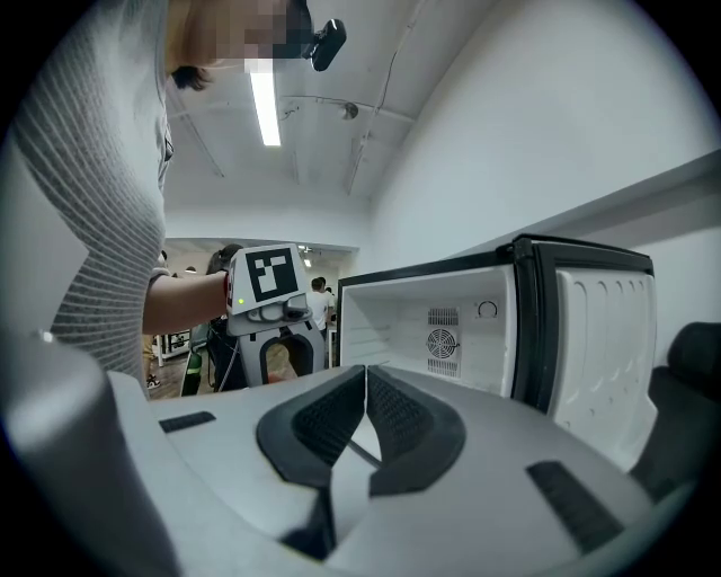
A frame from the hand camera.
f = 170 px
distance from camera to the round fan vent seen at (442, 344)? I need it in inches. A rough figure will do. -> 17
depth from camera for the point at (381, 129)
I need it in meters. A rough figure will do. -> 1.50
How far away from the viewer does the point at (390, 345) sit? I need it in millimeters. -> 545
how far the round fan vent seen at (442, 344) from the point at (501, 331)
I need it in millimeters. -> 157
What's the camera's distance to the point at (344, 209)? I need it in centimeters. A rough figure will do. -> 263
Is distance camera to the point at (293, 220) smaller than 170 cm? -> No
